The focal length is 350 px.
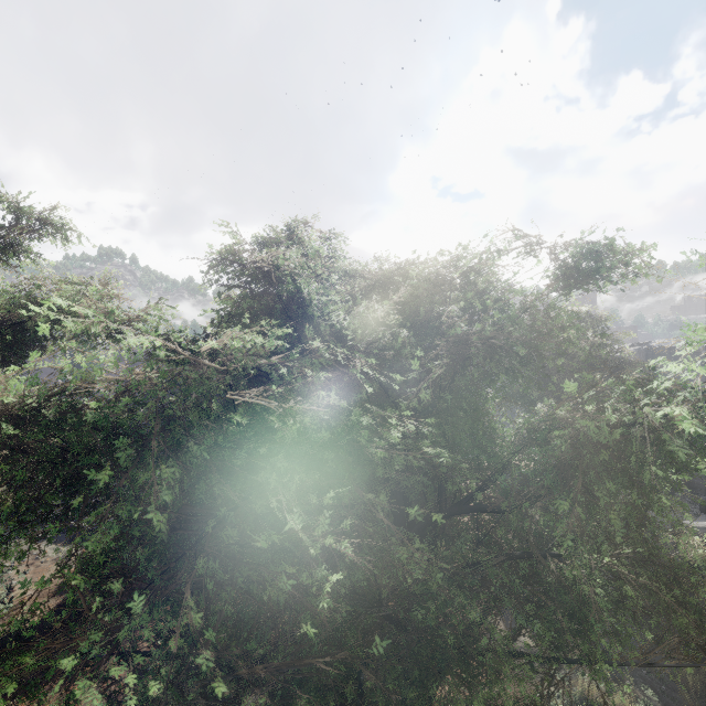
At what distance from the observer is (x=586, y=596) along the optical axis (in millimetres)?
3451

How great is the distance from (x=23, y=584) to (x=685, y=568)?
5.07 meters

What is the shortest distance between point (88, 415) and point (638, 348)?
1388 inches

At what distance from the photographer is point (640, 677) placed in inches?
265

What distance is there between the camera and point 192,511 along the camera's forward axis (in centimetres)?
189

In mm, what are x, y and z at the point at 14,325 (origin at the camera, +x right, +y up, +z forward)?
(-6563, 525, 6852)

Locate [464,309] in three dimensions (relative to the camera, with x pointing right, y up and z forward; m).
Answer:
(1.43, 0.56, 4.51)

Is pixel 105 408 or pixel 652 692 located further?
pixel 652 692

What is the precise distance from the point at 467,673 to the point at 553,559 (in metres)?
1.99

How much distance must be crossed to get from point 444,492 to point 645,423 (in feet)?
9.87

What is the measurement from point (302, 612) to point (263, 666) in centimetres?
24

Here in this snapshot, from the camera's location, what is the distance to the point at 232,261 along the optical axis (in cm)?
406

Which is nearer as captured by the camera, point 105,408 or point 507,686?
point 105,408

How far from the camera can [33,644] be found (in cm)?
139

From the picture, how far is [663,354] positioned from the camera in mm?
29672

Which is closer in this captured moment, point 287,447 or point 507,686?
point 287,447

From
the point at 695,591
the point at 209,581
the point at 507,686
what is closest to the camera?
the point at 209,581

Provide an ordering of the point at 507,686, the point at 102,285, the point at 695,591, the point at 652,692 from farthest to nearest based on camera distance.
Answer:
the point at 102,285
the point at 652,692
the point at 695,591
the point at 507,686

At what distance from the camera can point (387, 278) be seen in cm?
664

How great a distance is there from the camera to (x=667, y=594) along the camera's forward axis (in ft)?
11.3

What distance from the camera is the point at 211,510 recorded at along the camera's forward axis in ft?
6.08

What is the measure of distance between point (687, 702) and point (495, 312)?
8.75 meters

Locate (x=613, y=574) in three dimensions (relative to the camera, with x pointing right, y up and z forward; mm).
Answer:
(2728, -2313, 3691)
